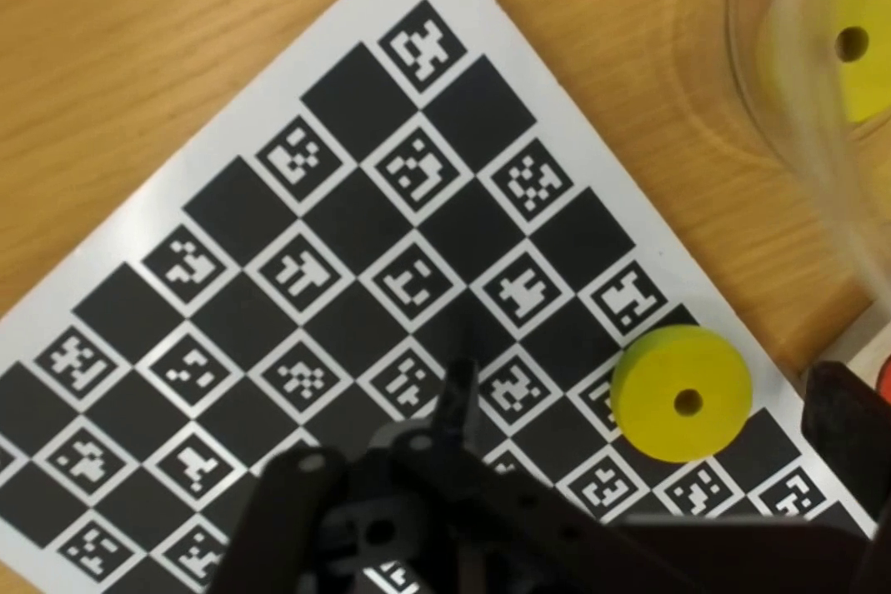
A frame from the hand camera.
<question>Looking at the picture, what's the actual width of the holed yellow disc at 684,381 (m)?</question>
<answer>0.037</answer>
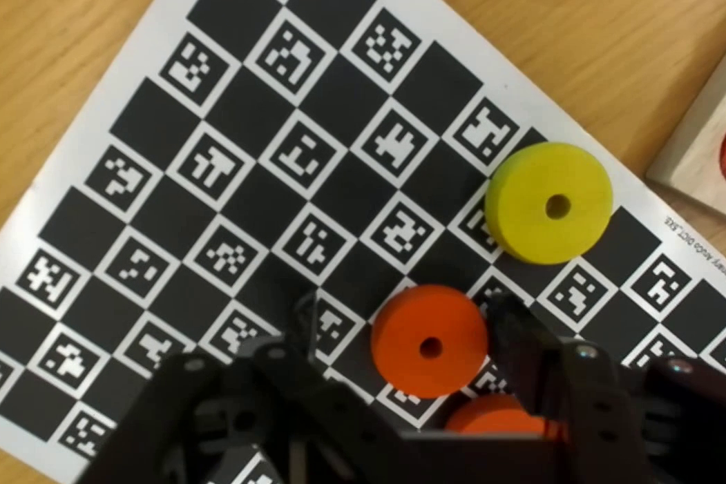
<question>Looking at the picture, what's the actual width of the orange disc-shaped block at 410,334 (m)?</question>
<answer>0.036</answer>
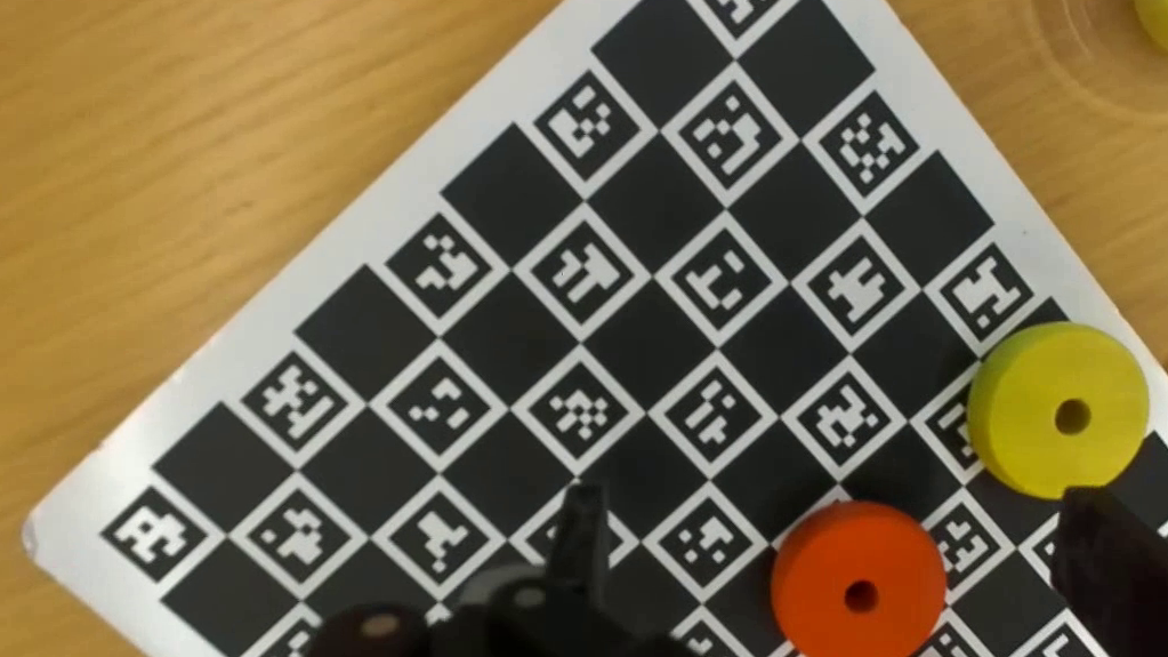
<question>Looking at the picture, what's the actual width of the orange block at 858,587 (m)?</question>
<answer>0.037</answer>
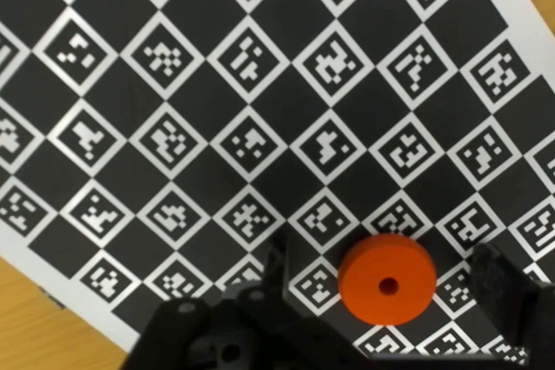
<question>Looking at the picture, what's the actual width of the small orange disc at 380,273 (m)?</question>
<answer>0.036</answer>
